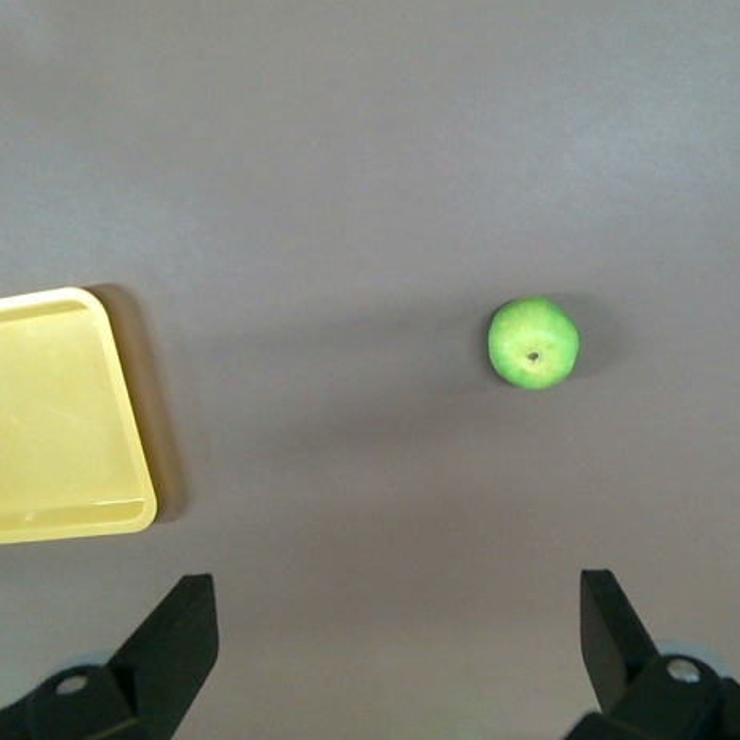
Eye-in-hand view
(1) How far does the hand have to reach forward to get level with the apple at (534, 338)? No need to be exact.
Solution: approx. 0.35 m
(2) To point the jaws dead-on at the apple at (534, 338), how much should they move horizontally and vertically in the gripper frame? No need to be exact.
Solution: 0.09 m to the right, 0.04 m up
